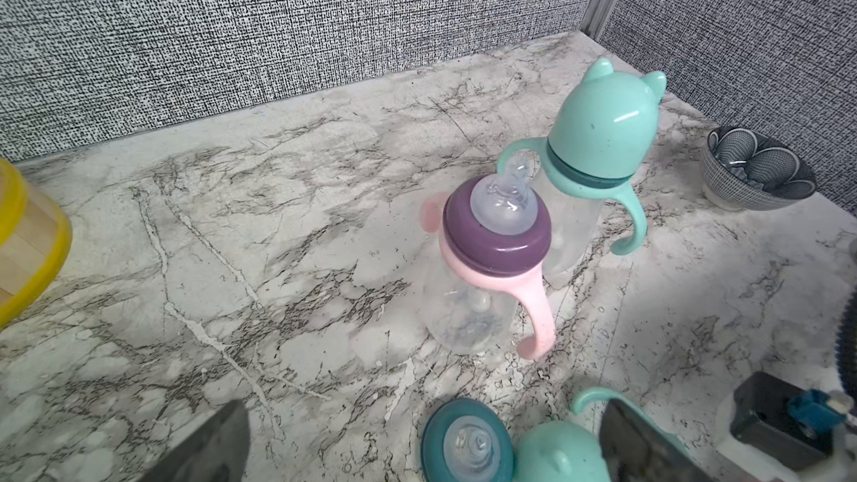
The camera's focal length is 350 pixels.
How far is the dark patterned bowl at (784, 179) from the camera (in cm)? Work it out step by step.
Real size ~ 12.0 cm
Opposite edges: (702, 168), (810, 168)
Size in pixels = 810 - 702 = 108 px
Depth = focal length * real size / size in pixels = 350 * 12.0 / 108 = 38.9 cm
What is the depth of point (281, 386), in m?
0.267
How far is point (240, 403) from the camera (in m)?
0.085
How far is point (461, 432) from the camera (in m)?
0.238
